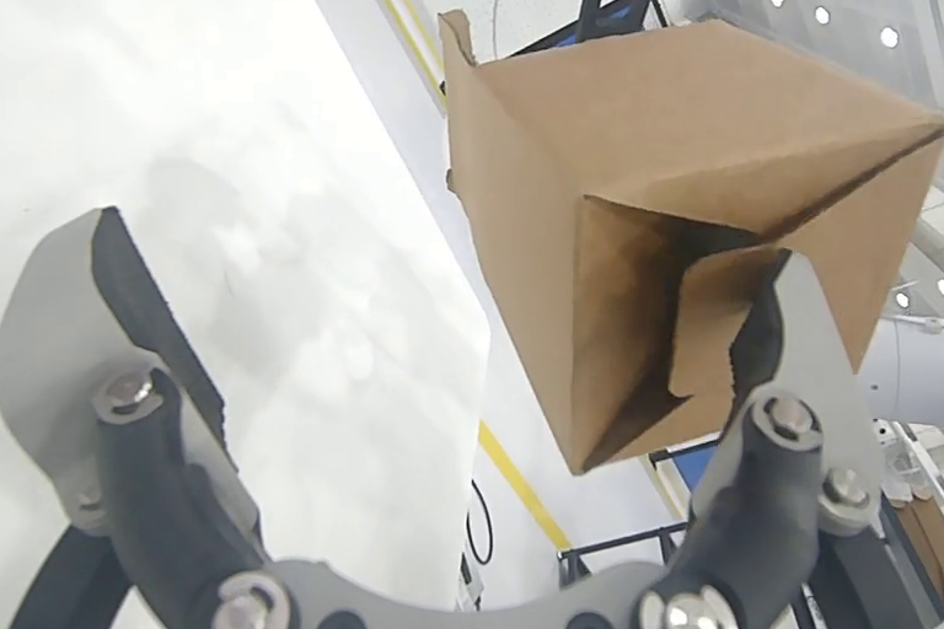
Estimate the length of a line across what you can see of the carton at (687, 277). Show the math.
True span ≈ 11.4 cm
Edge pixels: (682, 440), (697, 24)
Span in pixels = √((697 − 682)² + (440 − 24)²) = 416 px
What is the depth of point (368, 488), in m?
0.394
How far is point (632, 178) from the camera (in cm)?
10.7
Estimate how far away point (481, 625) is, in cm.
5.7
